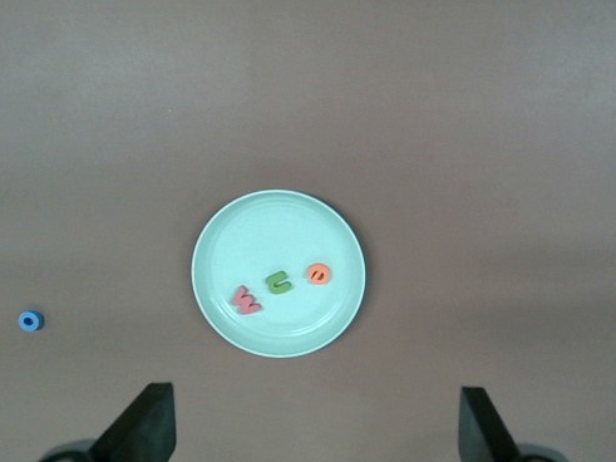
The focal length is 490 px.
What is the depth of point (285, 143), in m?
0.56
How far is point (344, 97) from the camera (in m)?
0.55
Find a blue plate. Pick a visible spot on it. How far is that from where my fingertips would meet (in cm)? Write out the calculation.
Where the fingertips would meet: at (321, 397), depth: about 16.4 cm
Blue plate: at (279, 259), depth: about 57.4 cm
Forward = object depth - fingertip depth = 57.4 - 16.4 = 41.0 cm
Right of the fingertips: about -7.7 cm
Down from the fingertips: about -1.4 cm
Total distance = sqrt(forward^2 + right^2 + down^2) = sqrt(41.0^2 + (-7.7)^2 + (-1.4)^2) = 41.7 cm
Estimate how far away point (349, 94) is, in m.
0.55
